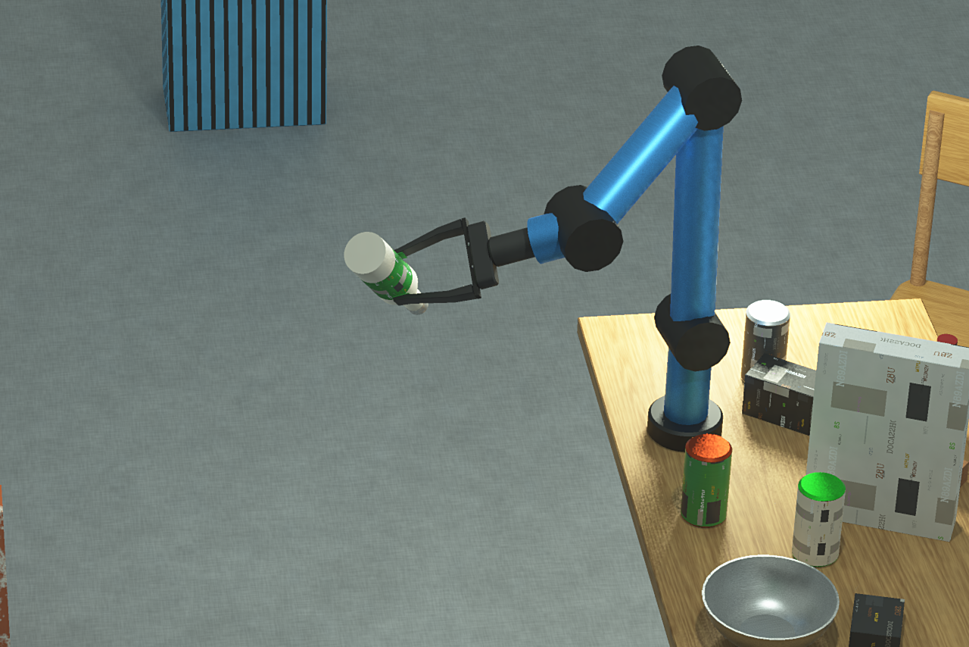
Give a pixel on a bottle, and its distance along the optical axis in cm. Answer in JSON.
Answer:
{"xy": [381, 269], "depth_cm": 487.7}

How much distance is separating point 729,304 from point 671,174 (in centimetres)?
51.0

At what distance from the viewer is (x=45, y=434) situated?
6866 millimetres

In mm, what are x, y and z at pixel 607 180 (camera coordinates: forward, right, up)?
(4906, 168, 195)

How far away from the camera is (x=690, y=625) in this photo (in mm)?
4915

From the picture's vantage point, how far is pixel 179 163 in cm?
770.8

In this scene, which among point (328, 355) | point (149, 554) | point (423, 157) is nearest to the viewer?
point (149, 554)

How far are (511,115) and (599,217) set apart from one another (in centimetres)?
306.7

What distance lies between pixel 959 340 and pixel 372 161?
176.4cm

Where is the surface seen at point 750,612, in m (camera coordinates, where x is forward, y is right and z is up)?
(4.934, 0.365, -0.396)

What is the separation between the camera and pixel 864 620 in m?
4.89

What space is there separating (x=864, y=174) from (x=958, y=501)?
2710 millimetres

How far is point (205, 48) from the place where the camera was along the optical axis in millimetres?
7708

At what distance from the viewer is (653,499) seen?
202.88 inches

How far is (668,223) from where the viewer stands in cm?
756.3

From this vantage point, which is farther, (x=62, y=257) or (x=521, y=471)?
(x=62, y=257)

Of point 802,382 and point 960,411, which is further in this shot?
point 802,382

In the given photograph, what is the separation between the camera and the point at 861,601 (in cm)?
492.1
